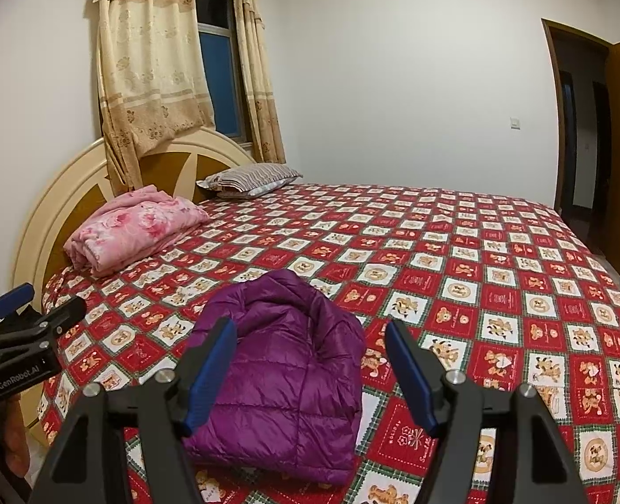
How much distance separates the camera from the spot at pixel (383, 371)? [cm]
Around 35 cm.
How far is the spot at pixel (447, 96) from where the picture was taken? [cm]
Around 169 cm.
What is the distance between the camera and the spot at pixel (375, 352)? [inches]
Around 15 in.
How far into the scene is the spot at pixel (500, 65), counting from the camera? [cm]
Around 134 cm.
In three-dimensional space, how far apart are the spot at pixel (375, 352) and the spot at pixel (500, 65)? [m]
Around 2.36 m.
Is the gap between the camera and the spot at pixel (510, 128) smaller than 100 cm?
No.
